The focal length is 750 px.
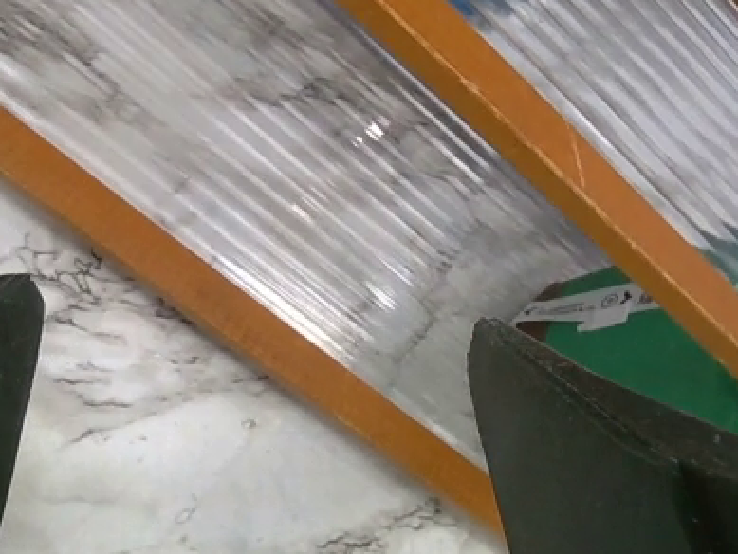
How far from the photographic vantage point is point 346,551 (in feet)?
1.055

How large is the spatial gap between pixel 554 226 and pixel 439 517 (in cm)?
17.2

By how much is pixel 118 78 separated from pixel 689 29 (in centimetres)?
21.2

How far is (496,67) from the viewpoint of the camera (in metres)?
0.188

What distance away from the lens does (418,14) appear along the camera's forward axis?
0.175m

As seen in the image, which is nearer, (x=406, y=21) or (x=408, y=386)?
(x=406, y=21)

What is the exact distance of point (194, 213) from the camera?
0.999 ft

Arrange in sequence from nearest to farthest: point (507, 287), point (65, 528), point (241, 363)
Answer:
point (65, 528), point (241, 363), point (507, 287)

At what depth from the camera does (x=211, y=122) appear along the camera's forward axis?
31.5 cm

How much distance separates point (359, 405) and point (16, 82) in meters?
0.187

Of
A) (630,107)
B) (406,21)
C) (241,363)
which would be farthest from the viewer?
(241,363)

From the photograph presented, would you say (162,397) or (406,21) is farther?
(162,397)

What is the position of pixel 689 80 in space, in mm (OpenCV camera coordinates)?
(104, -64, 253)

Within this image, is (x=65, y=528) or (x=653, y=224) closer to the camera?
(x=653, y=224)

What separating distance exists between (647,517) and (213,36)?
0.956ft

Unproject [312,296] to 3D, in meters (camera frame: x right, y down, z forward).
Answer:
(-0.026, 0.009, 0.331)

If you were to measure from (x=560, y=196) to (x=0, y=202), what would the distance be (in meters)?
0.196

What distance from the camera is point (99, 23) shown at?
0.960 ft

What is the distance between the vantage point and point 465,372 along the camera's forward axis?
1.225 ft

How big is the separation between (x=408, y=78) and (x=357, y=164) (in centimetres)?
6.1

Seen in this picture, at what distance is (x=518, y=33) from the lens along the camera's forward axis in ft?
0.707

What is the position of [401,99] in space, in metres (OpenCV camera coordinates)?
(0.016, -0.090, 0.378)

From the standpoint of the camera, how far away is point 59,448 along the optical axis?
26.1cm
